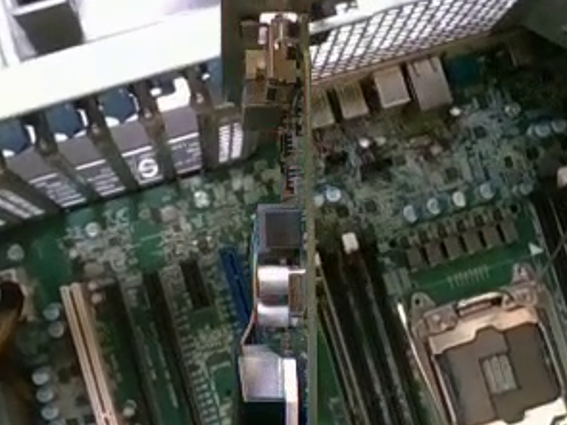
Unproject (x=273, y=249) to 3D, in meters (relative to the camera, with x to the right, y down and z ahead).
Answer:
(-0.002, 0.008, 0.156)

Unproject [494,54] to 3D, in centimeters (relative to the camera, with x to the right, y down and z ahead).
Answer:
(10.8, -8.1, 40.9)

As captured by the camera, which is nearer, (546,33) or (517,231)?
(546,33)

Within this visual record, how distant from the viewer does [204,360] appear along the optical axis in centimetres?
38.0

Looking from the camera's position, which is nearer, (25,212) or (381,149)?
(25,212)

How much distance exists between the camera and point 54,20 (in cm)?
39.3

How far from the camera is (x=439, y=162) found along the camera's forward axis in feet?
1.326

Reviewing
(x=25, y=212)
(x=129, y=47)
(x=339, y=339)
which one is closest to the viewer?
(x=129, y=47)

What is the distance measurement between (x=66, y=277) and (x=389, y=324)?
16.6cm

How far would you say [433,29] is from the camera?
0.339 meters

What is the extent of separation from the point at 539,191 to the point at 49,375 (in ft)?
0.877

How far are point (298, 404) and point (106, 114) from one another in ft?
0.542

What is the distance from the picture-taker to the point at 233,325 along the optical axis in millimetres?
383

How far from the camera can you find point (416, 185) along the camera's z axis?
1.317 feet

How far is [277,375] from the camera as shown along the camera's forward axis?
143mm

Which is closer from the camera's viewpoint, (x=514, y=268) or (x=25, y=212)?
(x=25, y=212)

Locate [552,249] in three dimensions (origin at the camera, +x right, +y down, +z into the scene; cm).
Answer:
(13.8, 2.0, 40.2)

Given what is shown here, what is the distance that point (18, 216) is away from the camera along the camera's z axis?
0.362 m

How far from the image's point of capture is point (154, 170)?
1.180 ft

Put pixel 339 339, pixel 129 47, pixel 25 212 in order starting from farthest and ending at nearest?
pixel 339 339
pixel 25 212
pixel 129 47

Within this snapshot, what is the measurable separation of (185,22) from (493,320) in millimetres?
229

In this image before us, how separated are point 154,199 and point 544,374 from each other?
0.715ft

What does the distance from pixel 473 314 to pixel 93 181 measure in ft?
0.657
